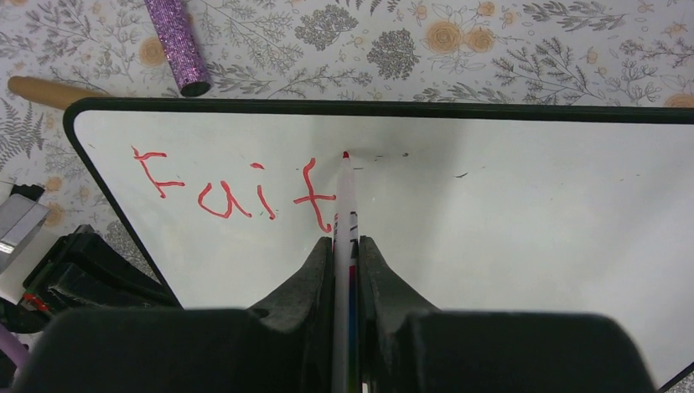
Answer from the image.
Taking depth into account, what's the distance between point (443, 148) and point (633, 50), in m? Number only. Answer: 0.357
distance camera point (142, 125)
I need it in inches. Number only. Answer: 7.8
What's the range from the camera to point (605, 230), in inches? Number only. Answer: 7.7
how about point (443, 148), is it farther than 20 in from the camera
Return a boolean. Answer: false
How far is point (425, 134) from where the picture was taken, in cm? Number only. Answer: 17.5
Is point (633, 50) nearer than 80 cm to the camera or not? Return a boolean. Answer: true
